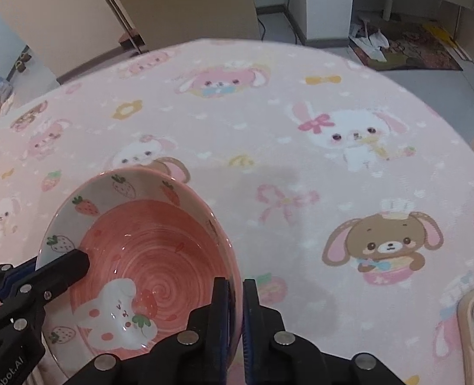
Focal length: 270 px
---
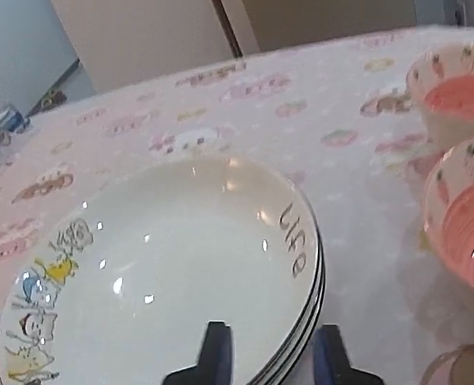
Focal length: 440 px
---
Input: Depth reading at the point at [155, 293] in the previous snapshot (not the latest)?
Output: It's about 148 millimeters away.
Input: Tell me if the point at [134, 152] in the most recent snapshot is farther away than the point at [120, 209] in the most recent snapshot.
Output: Yes.
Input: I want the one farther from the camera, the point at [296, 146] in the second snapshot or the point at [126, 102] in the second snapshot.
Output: The point at [126, 102] in the second snapshot.
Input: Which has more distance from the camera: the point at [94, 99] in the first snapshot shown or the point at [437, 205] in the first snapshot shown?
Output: The point at [94, 99] in the first snapshot shown, I'd say.
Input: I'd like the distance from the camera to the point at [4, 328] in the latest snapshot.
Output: Depth: 237 millimeters.
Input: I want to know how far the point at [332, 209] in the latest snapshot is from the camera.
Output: About 294 millimeters.
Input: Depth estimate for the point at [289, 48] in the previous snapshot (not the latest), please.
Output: Close to 254 millimeters.
